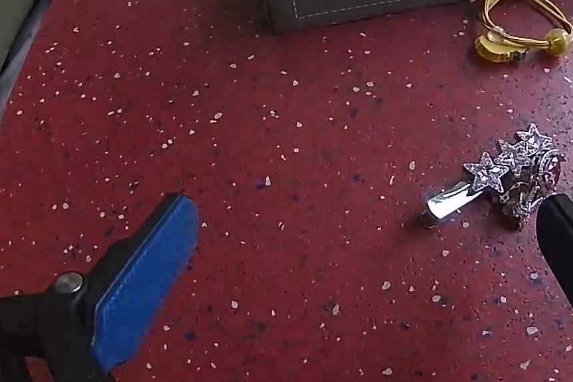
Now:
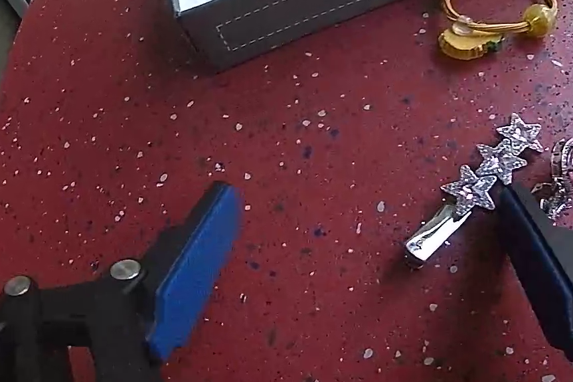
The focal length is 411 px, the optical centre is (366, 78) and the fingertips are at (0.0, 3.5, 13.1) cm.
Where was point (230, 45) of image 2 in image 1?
[298, 13]
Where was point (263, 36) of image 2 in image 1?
[327, 11]
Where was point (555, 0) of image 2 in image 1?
out of view
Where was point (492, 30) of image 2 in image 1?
[520, 42]
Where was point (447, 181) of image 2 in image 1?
[468, 157]
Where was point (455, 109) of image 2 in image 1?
[481, 100]
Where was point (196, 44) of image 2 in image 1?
[269, 7]
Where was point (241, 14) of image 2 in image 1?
out of view
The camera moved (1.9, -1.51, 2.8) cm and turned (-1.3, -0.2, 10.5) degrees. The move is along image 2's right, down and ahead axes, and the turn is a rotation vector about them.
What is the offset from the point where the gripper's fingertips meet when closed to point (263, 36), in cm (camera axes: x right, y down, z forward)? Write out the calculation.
In image 1: (327, 11)
Lens distortion: small
Without the rotation = (327, 11) rotated by (1.3, 0.2, -10.5) degrees = (316, 10)
Disparity in x = 316 - 263 = 53 px
Pixels from centre = 316 - 366 = -50 px
Depth = (focal length · move right - pixels from centre · move ahead) / disparity = (411 · 1.9 - (-50) · 2.8) / 53 = (780.9 - (-140)) / 53 = 920.9 / 53 = 17.4 cm
Right of the camera = (x - centre x) · depth / focal length = (263 - 366) · 17.4 / 411 = -4.4 cm
Down from the camera = (y - centre y) · depth / focal length = (36 - 78) · 17.4 / 411 = -1.8 cm
Offset = (right, down, depth) - fingertips = (-4.4, -1.8, 17.4) - (0.0, 3.5, 13.1) = (-4.4, -5.3, 4.3) cm
If I closed now, would that point be between the fingertips? no
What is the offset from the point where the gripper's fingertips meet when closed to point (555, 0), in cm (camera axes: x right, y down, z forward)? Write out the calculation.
In image 1: out of view, so can't triangulate
Depth by eye ≈ 16.2 cm
Right of the camera ≈ 8.2 cm
Down from the camera ≈ -3.3 cm
Offset = (right, down, depth) - fingertips = (8.2, -3.3, 16.2) - (0.0, 3.5, 13.1) = (8.2, -6.8, 3.1) cm
If I closed now, would that point be between the fingertips? no
